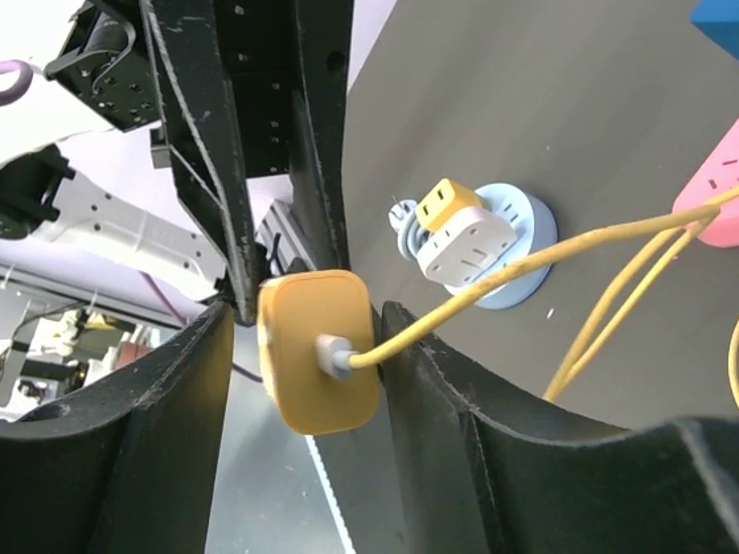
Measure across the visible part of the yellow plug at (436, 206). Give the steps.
Physical size ≈ 4.6 cm
Edge pixels: (417, 217), (468, 189)
Size in the image = √((468 − 417)² + (217 − 189)²) = 58 px
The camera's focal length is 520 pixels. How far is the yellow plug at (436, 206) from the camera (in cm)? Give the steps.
Distance from the camera = focal length × physical size ÷ size in the image = 520 × 4.6 ÷ 58 = 41.2 cm
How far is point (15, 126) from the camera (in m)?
0.358
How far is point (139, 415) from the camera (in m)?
0.073
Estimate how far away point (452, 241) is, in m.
0.368
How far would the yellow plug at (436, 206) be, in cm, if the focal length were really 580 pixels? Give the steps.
Distance from the camera = focal length × physical size ÷ size in the image = 580 × 4.6 ÷ 58 = 46.0 cm
